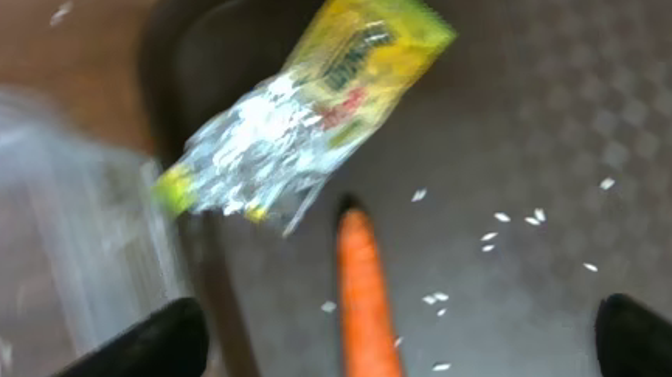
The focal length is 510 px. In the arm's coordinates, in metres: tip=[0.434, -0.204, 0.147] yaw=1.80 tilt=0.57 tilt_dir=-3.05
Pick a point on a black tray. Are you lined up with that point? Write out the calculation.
Black tray: pixel (559, 104)
Going straight down, the gripper lands at: (371, 249)
Gap right in the picture ≈ 0.094 m
Gap up in the picture ≈ 0.072 m
Picture right, in the arm's axes = (cos(yaw), sin(yaw)) = (cos(1.80), sin(1.80)) = (-0.227, 0.974)
Picture up, in the arm's axes = (-sin(yaw), cos(yaw)) = (-0.974, -0.227)
Move = gap right × picture right + gap up × picture up = 0.094 × (-0.227, 0.974) + 0.072 × (-0.974, -0.227) = (-0.091, 0.075) m
Goal = tip + move = (0.434, -0.204) + (-0.091, 0.075) = (0.343, -0.129) m
Distance to move = √((-0.091)² + 0.075²) = 0.118 m
Lined up (within 0.02 m)? 0.118 ≥ 0.02, so no
